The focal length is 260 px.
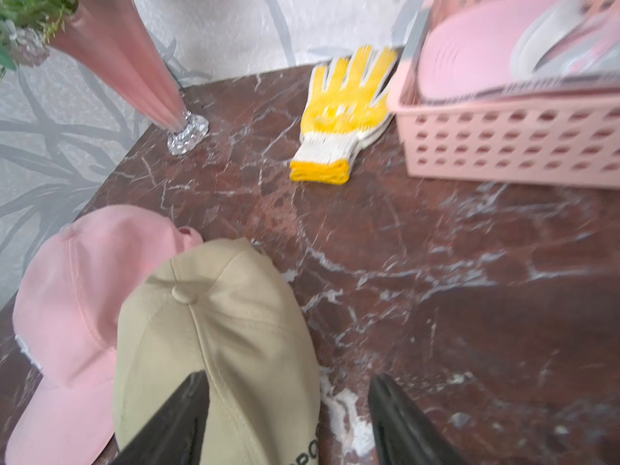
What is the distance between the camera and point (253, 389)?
0.497ft

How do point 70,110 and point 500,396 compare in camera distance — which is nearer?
point 500,396

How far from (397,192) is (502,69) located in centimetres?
13.1

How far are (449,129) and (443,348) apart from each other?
156 millimetres

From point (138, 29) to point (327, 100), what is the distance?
11.50 inches

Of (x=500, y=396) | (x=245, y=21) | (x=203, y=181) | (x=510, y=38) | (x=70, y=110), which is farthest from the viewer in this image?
(x=70, y=110)

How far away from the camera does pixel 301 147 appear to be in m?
0.338

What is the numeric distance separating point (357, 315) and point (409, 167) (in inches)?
5.73

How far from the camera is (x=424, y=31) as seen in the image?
0.261 meters

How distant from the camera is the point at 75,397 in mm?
239

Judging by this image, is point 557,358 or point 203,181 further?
point 203,181

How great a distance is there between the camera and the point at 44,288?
0.219 m

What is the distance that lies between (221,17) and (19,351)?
0.652m

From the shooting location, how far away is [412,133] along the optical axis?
23.4 cm

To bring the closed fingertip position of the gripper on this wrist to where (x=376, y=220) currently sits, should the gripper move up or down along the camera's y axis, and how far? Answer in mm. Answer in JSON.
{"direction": "up", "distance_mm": 62}

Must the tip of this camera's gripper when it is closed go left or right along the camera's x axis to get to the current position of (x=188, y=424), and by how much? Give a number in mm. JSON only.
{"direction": "left", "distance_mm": 27}

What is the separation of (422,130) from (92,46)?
0.423m

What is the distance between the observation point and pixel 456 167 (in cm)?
25.0

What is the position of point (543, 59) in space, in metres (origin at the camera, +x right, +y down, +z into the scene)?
(0.212, -0.147, 0.262)

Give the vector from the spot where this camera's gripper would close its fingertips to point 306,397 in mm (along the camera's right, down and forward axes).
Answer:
(5, 49, 76)

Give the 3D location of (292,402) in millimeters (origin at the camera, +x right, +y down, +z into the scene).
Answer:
(-12, 100, 163)

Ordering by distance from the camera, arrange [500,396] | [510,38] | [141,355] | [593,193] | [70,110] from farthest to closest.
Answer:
[70,110]
[510,38]
[593,193]
[500,396]
[141,355]

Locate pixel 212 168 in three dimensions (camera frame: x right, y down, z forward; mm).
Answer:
(-163, -99, 421)

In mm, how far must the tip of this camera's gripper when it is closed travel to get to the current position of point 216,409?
77

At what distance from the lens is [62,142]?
531mm

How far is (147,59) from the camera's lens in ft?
1.247
